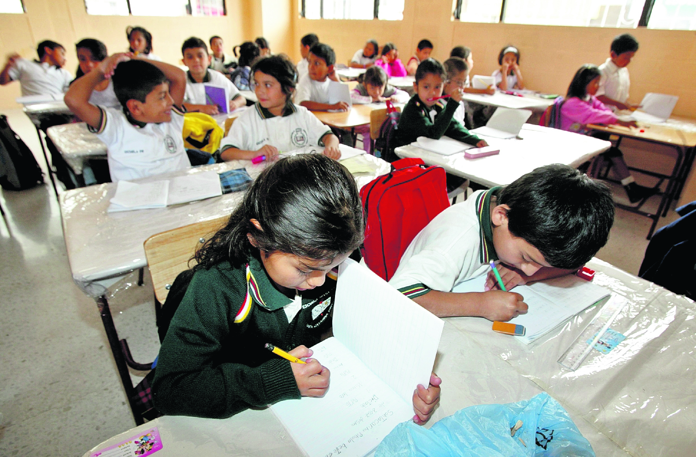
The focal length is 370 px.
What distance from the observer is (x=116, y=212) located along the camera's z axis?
1339 mm

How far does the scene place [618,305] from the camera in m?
0.96

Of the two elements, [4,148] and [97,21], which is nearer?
[4,148]

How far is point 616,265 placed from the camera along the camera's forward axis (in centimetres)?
234

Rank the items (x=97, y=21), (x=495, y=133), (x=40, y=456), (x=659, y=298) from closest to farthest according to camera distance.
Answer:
(x=659, y=298)
(x=40, y=456)
(x=495, y=133)
(x=97, y=21)

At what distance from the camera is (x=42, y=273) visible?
2121 millimetres

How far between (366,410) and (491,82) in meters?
3.97

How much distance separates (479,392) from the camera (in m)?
0.73

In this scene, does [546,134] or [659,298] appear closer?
[659,298]

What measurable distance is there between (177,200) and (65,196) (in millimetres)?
443

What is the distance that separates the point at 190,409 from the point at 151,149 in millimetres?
1552

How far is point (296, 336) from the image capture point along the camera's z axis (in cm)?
85

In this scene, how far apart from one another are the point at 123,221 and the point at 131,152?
0.65m

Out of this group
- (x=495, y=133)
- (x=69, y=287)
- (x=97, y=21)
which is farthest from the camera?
(x=97, y=21)

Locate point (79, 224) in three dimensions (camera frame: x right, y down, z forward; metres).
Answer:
(-0.90, -0.01, 1.25)

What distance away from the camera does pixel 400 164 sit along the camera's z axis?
53.6 inches

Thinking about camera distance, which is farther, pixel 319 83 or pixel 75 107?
pixel 319 83

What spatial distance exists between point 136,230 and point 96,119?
31.2 inches

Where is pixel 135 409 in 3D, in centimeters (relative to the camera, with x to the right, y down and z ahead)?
(-56, 47, 98)

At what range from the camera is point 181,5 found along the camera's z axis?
705 centimetres

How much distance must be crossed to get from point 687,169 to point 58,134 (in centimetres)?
455

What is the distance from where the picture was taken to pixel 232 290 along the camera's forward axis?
720 millimetres

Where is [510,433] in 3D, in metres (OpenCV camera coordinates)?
(0.23, 0.30, 0.54)
